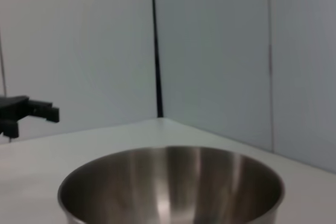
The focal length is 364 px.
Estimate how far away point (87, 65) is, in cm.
94.7
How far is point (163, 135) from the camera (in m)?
0.885
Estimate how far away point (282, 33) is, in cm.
65.7
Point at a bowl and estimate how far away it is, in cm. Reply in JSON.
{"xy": [174, 181], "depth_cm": 46.4}
